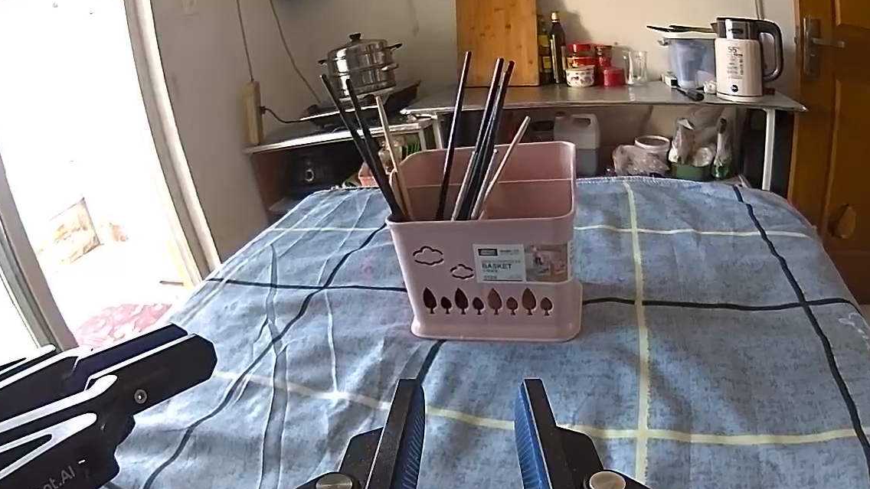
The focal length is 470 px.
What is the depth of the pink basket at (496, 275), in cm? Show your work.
Physical size ≈ 13.9 cm
Edges: (396, 249), (572, 240)
Apparent size = sqrt((572 - 396)^2 + (249 - 240)^2) = 176 px
Distance from the camera = focal length * physical size / apparent size = 470 * 13.9 / 176 = 37.1 cm
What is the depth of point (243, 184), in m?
1.59
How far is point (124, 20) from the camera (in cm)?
105.5
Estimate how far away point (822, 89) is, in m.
1.04
